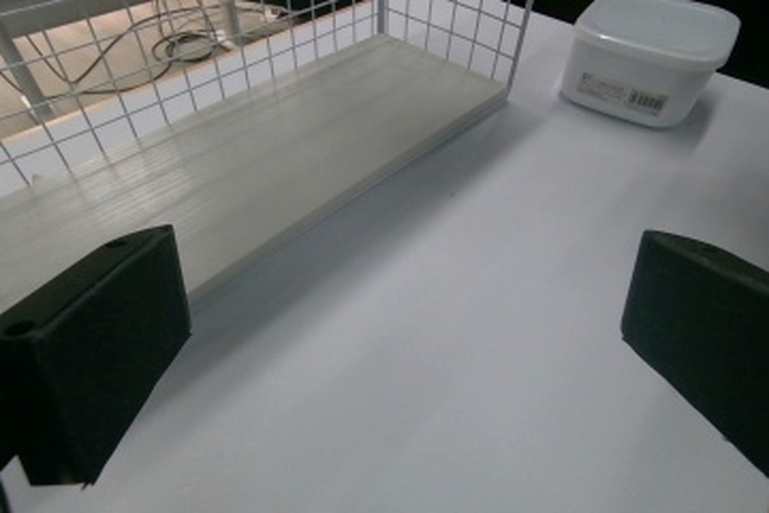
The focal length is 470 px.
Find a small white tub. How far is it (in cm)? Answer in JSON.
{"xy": [650, 58], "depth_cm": 34.6}
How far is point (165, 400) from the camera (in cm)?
22.0
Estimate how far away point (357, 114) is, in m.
0.361
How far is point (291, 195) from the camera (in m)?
0.297
